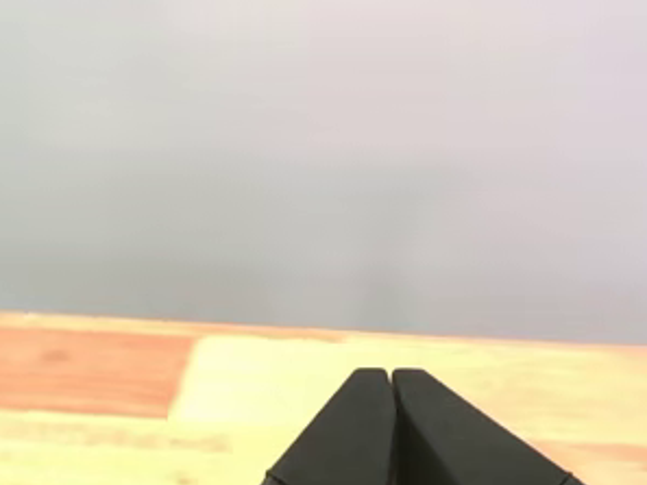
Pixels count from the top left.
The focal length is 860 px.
which is deeper the surface at (199,72) or the surface at (480,481)
Reply in plain English.
Comparing the surface at (199,72) with the surface at (480,481), the object at greater depth is the surface at (199,72).
What's the camera's distance to the surface at (31,201)? Reply in plain English.
Seen from the camera, the surface at (31,201) lies at a depth of 106.9 centimetres.
how far is the surface at (499,264) from the surface at (480,481) in real life
Reply in plain English.
The estimated distance from the surface at (499,264) to the surface at (480,481) is 100.5 centimetres.
Can you measure the surface at (123,75) to the surface at (7,266)? Reply in plain English.
The distance from the surface at (123,75) to the surface at (7,266) is 31.2 centimetres.
What is the distance between the camera and the surface at (7,266)? Reply in plain English.
Relative to the camera, the surface at (7,266) sits at a depth of 111.2 centimetres.
Distance of the surface at (31,201) relative to the surface at (212,120)? Reply in plain English.
A straight line from the surface at (212,120) to the surface at (31,201) would be 25.8 centimetres long.
If I'm looking through this camera, how far away is the surface at (123,75)? Reply in plain English.
The surface at (123,75) lies at roughly 98.9 centimetres from the camera.
